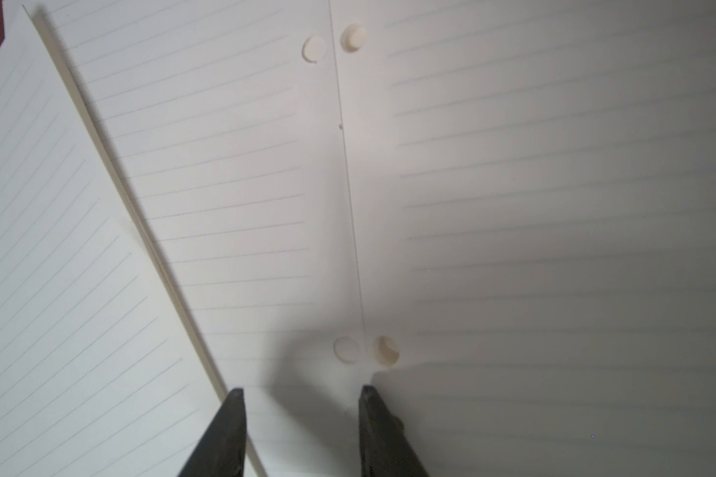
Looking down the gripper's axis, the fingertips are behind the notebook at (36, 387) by 33 mm.
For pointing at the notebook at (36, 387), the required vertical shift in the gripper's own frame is down.
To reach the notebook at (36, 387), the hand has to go left.
